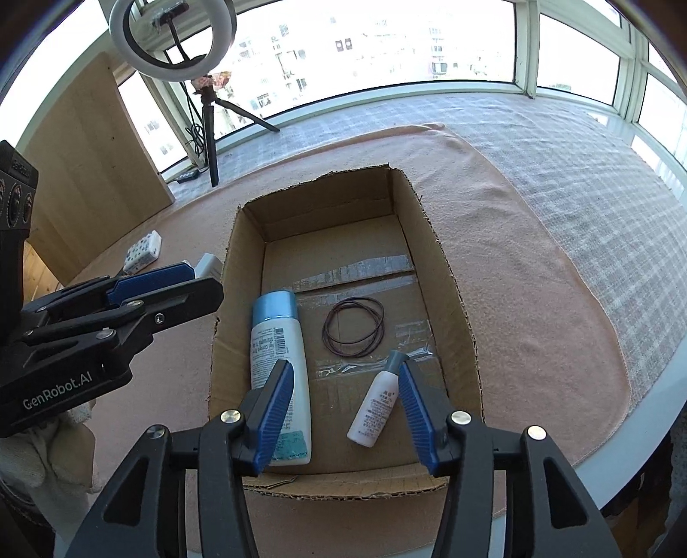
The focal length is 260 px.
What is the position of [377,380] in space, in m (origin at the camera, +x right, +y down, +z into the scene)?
(0.023, 0.058, 0.182)

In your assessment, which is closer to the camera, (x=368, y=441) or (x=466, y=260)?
(x=368, y=441)

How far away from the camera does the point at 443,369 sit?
0.189 m

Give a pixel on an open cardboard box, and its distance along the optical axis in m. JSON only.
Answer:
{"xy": [434, 241], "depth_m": 0.183}

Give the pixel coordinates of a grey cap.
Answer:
[396,361]

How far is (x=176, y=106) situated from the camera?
36.0 centimetres

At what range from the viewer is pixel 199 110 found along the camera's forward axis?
400 mm

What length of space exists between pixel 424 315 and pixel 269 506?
0.214m

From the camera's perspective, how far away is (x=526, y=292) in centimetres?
21.1

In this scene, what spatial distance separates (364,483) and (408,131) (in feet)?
1.566

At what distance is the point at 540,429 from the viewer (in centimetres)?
6.3

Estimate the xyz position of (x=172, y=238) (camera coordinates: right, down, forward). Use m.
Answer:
(-0.291, -0.102, 0.372)

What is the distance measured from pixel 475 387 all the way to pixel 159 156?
2.477 ft

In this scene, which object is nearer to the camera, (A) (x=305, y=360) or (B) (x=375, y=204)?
(A) (x=305, y=360)

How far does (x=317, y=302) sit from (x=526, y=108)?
68.5 centimetres

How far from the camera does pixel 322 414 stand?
19.5 centimetres

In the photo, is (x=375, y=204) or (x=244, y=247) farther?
(x=375, y=204)

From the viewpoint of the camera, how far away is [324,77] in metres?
0.445

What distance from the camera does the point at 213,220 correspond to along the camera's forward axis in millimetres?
362

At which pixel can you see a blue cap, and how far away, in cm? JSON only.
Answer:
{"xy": [275, 306], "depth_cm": 22.0}
